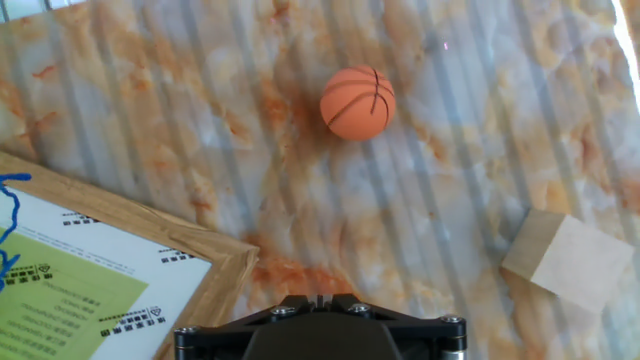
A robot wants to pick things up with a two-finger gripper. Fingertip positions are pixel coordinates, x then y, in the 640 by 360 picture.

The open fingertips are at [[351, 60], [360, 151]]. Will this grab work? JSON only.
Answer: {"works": true}

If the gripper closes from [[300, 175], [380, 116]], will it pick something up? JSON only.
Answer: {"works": false, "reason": "finger_hits_object"}

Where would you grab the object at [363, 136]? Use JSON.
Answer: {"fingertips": [[310, 89], [403, 123]]}

